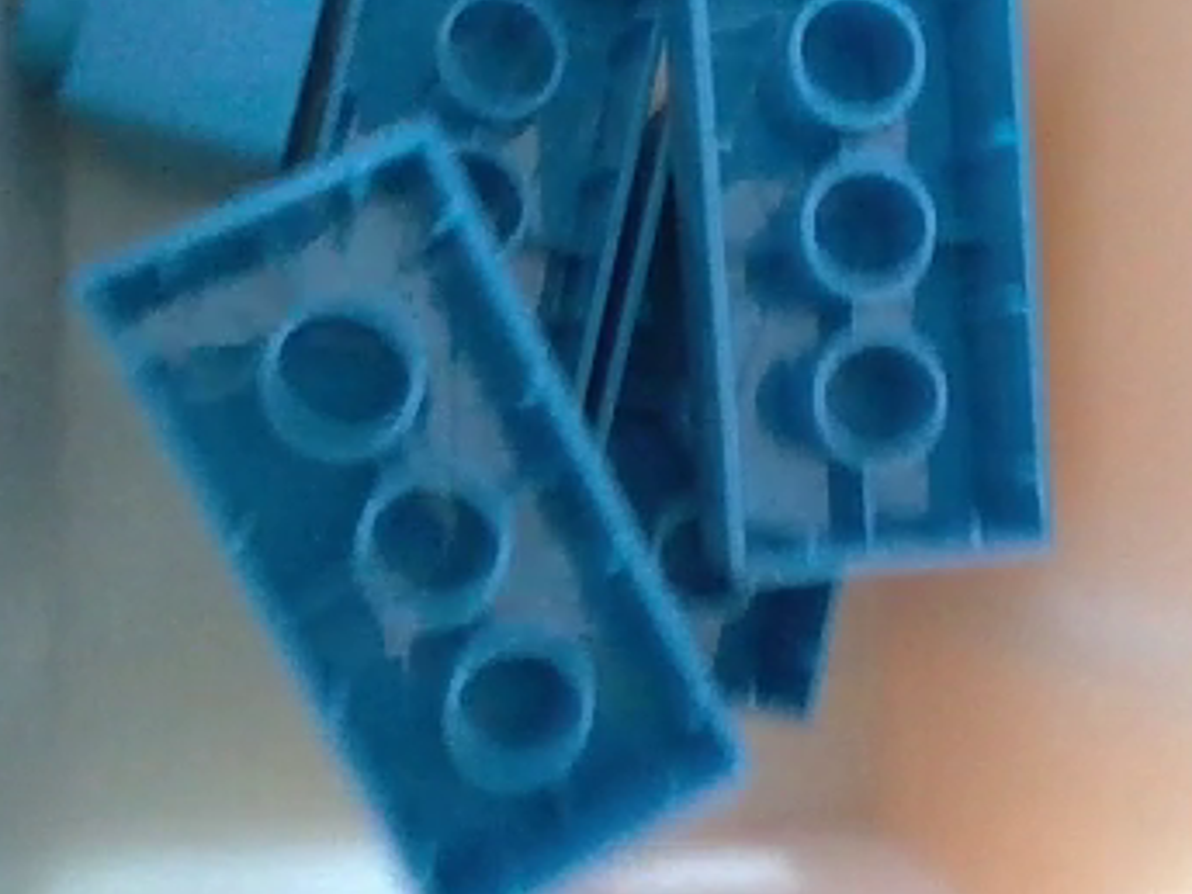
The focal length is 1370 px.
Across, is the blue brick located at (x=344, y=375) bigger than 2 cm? yes
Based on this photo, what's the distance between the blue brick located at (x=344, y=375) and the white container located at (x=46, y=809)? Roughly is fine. 7 cm
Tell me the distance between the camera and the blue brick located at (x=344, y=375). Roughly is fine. 12 cm
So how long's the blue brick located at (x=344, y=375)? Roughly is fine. 6 cm
